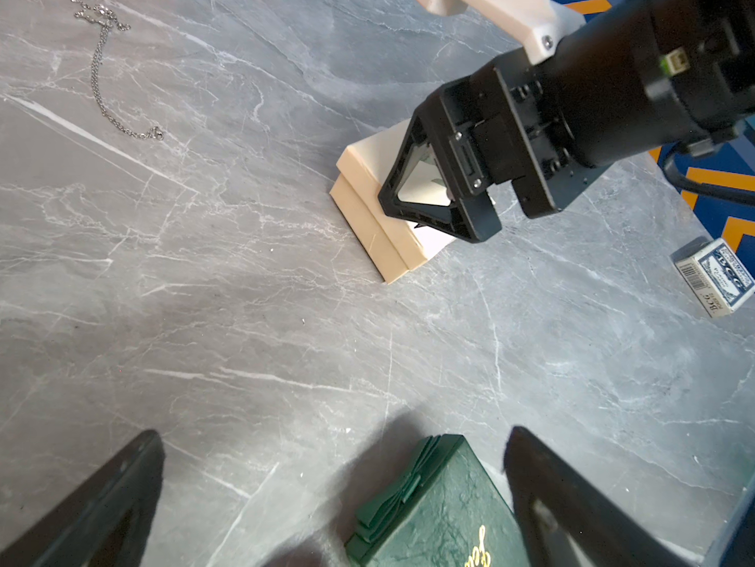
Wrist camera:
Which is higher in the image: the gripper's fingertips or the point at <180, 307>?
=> The point at <180, 307> is higher in the image.
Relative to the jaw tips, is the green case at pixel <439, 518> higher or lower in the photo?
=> The green case at pixel <439, 518> is lower in the photo.
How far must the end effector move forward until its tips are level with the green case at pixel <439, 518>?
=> The green case at pixel <439, 518>: 0.04 m.
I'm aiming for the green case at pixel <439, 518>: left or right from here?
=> My answer: right.
